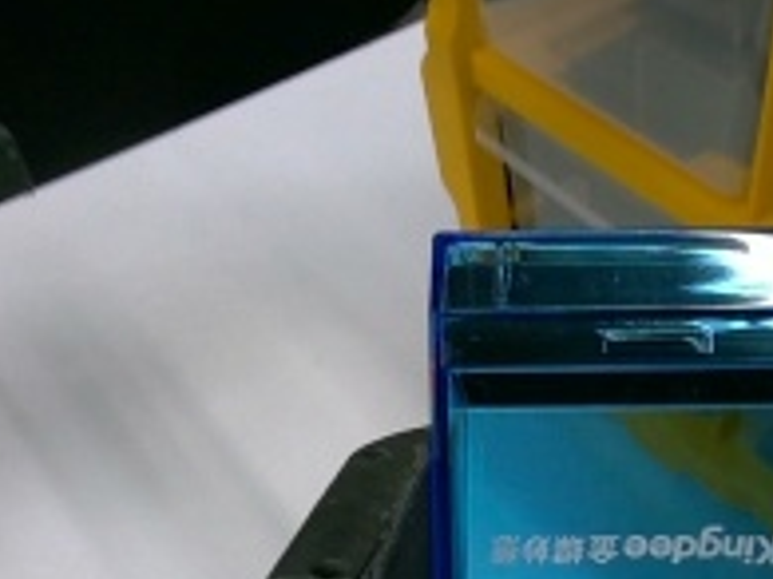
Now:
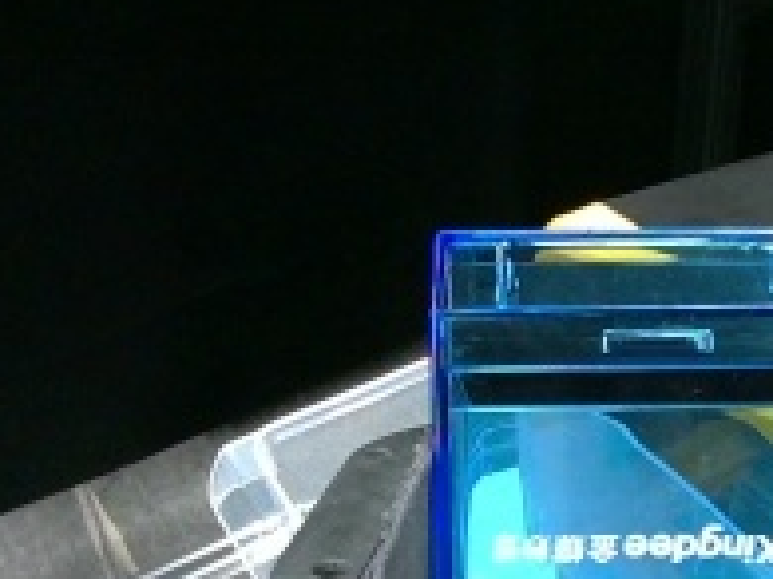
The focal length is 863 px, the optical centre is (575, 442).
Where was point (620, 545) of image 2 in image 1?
moved
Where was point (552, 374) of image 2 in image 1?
moved
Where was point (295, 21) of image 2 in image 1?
out of view
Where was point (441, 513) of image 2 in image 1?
moved
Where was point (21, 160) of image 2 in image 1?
out of view
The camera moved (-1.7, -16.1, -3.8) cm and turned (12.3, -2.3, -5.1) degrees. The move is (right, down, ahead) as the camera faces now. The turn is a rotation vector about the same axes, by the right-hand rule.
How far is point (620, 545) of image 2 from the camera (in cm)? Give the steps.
Same point in image 1: it moved, so can't triangulate
Depth by eye ≈ 9.7 cm
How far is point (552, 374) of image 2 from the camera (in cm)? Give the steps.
Same point in image 1: it moved, so can't triangulate
Depth by eye ≈ 10.3 cm
